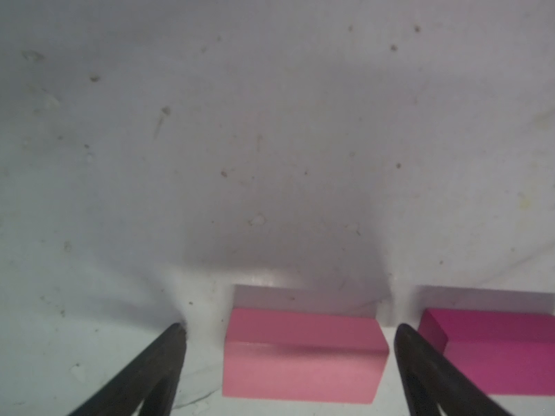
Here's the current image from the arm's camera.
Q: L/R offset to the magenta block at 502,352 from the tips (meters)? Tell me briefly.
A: 0.079 m to the right, roughly.
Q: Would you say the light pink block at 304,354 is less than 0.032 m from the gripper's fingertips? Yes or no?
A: Yes
